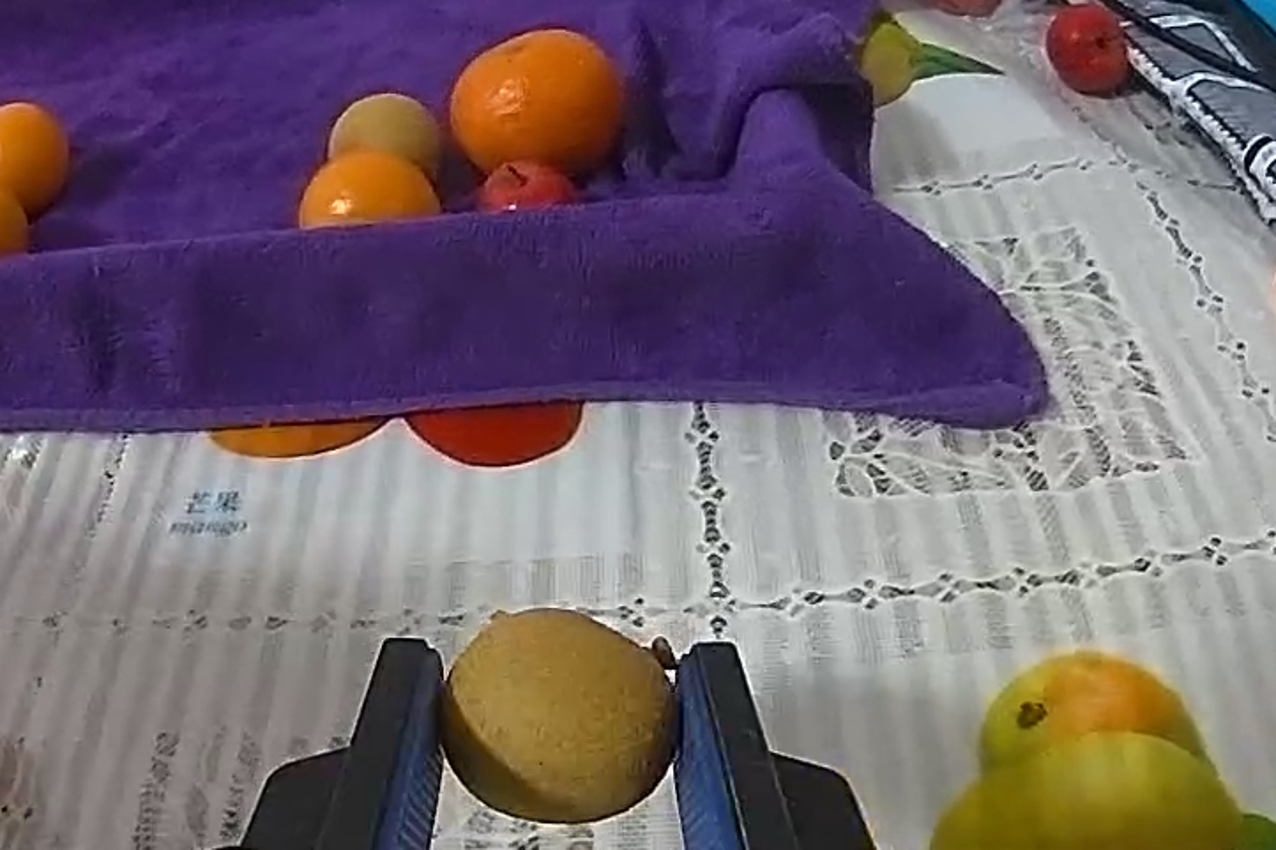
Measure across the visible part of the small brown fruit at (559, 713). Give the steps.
Real size ≈ 2.3 cm
Opposite edges: (559, 608), (559, 824)
Size in pixels = 824 - 608 = 216 px
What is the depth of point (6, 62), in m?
0.365
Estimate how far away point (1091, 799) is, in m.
0.147
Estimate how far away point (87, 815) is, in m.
0.161
